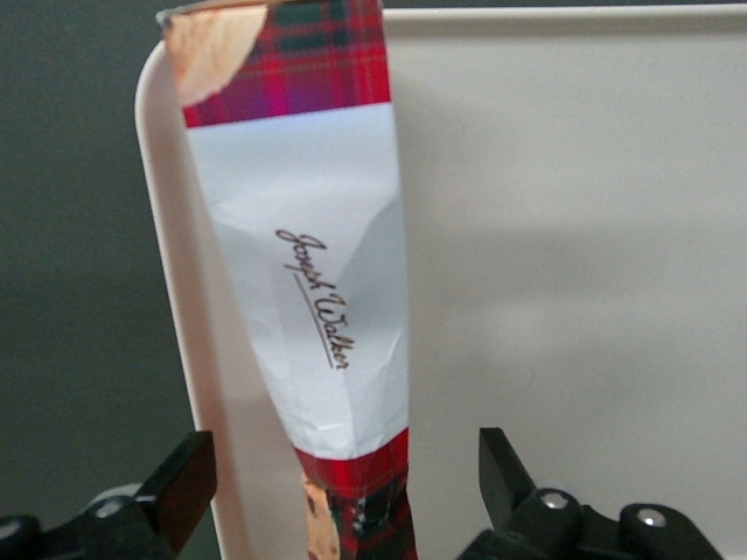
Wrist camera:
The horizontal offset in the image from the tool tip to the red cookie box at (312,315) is 0.4 centimetres left.
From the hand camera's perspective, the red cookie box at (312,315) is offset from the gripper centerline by 5.4 centimetres up.
